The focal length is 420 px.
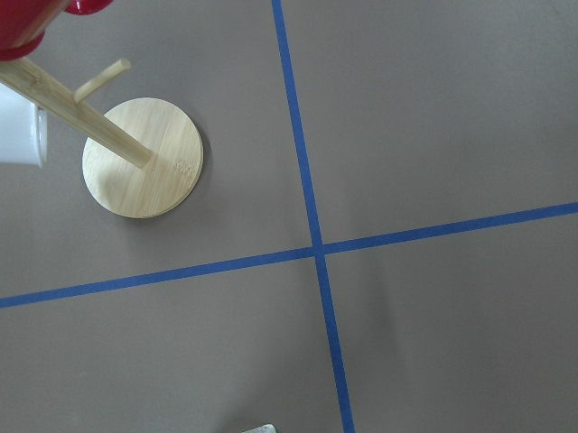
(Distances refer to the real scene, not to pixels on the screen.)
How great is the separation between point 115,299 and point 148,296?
3.5cm

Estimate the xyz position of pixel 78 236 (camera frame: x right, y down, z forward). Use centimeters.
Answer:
(-22.2, 1.9, 44.2)

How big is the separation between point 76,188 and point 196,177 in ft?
0.446

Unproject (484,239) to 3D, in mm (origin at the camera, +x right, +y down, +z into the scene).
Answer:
(185, 19, 398)

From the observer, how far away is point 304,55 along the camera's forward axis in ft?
1.462

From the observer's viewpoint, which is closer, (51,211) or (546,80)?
(546,80)

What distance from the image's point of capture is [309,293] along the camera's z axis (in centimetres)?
40.8

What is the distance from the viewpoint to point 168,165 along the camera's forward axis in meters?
0.429

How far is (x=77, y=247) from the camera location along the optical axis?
17.32 inches

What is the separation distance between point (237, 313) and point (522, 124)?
334mm

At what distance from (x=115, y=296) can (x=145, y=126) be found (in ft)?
0.583

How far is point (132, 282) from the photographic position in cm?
42.8

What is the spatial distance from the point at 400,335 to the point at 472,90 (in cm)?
25.2

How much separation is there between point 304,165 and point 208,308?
172 mm

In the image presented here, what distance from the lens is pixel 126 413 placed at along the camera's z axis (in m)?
0.409

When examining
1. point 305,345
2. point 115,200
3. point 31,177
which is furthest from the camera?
point 31,177

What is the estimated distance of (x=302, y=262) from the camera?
1.354ft

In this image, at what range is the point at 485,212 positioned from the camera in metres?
0.402

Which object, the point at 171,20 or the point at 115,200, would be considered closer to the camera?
the point at 115,200

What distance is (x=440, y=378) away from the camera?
384 millimetres

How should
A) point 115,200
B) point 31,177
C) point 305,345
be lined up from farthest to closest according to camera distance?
point 31,177, point 115,200, point 305,345

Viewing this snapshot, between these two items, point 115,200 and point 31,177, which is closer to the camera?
point 115,200

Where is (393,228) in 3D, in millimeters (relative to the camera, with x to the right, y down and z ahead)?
(101, 9, 409)
